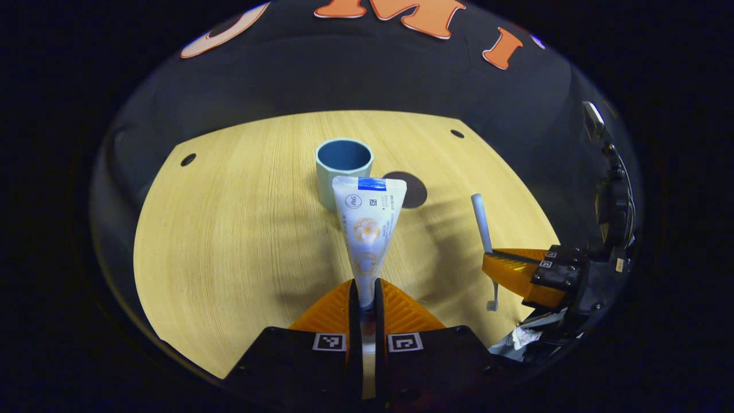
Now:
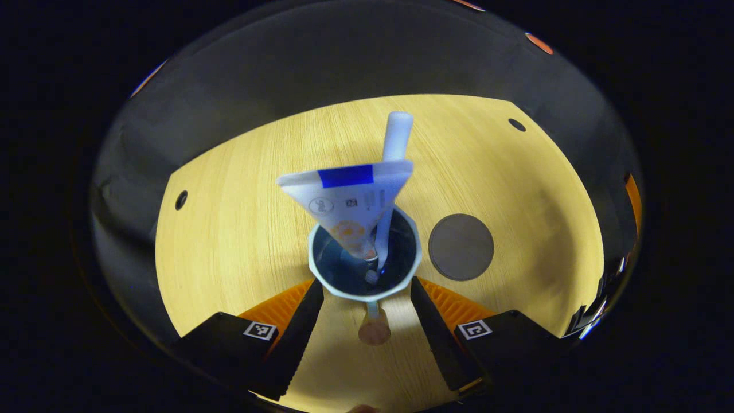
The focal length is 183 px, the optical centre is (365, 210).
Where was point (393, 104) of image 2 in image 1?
[365, 116]
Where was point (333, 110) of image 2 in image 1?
[322, 116]
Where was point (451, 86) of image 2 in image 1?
[411, 106]
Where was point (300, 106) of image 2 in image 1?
[299, 110]
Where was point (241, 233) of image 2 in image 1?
[239, 182]
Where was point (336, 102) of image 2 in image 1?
[325, 111]
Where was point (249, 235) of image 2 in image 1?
[246, 183]
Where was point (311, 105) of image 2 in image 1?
[307, 110]
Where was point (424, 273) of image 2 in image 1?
hidden
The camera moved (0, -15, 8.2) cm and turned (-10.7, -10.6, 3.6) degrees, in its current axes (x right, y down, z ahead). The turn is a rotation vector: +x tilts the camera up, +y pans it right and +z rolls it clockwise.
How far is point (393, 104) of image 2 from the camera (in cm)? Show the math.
Same point in image 1: (365, 116)
Lens distortion: too large to triangulate
Depth ≈ 33.4 cm
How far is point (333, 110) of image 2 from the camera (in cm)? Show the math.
Same point in image 1: (322, 116)
Lens distortion: too large to triangulate
Depth ≈ 33.3 cm
